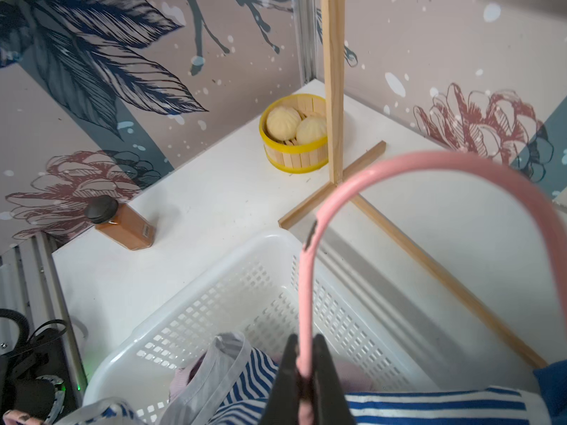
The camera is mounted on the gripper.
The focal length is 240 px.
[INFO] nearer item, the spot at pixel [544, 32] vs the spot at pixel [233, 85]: spot at pixel [544, 32]
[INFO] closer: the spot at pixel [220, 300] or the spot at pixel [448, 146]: spot at pixel [220, 300]
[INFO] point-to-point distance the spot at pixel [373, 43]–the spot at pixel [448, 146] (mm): 274
